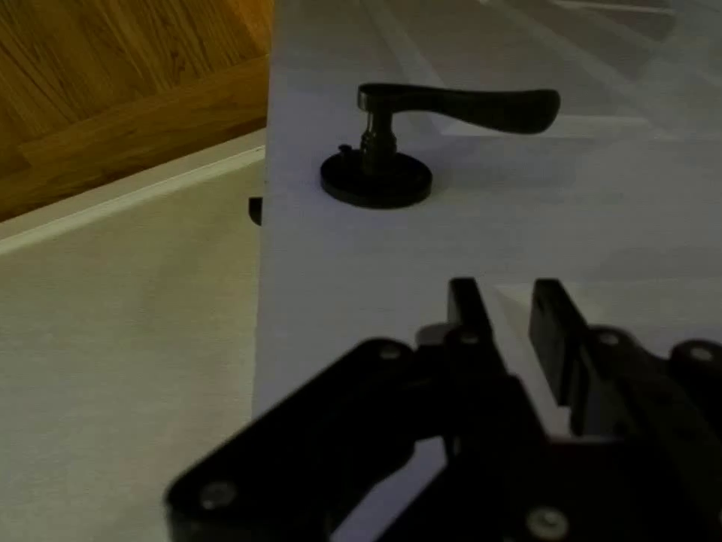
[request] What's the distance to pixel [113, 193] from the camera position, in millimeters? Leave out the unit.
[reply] 1247
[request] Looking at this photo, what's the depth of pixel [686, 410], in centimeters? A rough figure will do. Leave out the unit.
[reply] 9
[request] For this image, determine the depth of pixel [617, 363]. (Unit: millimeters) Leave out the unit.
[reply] 113
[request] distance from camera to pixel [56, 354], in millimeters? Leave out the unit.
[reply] 839
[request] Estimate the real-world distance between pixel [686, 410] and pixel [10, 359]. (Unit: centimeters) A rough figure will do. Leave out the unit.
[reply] 97
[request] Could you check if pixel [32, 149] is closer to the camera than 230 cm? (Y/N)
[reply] Y
